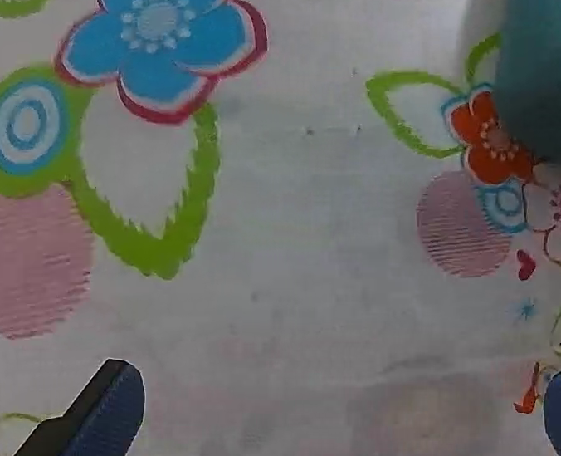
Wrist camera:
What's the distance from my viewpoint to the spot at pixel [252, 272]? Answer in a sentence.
The spot at pixel [252, 272] sits about 16 cm away.

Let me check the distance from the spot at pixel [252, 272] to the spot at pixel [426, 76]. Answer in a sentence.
It comes to 10 cm.

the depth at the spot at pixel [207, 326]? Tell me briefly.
Estimated at 16 cm.

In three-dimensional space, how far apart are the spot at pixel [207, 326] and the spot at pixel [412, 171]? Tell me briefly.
Best guess: 9 cm.

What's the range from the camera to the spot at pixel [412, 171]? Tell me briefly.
Close to 17 cm.

